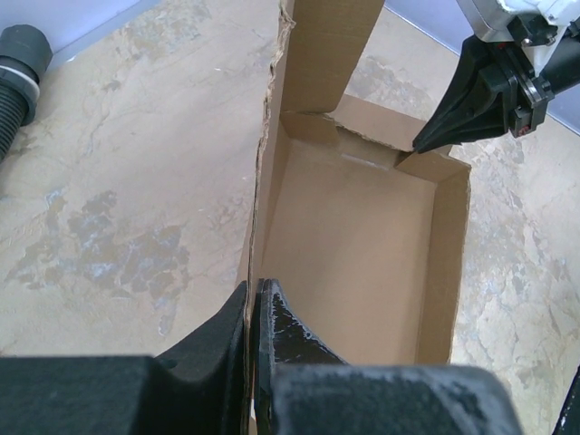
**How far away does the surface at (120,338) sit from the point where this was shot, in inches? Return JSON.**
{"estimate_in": 14.5}

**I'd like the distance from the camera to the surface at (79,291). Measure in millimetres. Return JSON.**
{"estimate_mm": 379}

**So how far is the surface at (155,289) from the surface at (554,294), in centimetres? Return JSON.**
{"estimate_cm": 45.6}

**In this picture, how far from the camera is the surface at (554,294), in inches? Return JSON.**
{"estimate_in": 18.2}

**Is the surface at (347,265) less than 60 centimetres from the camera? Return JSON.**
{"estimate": true}

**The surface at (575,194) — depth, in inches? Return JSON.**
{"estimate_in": 20.9}

